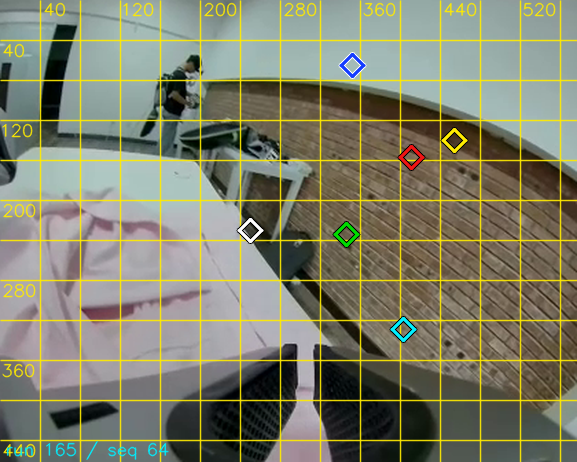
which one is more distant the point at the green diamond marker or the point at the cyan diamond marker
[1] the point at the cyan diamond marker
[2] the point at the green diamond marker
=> [2]
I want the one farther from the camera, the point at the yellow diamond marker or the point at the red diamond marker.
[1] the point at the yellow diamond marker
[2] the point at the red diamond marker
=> [2]
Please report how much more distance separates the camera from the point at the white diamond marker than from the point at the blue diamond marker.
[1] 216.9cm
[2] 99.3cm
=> [2]
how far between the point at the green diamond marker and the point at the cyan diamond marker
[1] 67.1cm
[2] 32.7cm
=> [1]
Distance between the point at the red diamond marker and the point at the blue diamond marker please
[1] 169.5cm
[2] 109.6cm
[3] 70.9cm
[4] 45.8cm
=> [3]
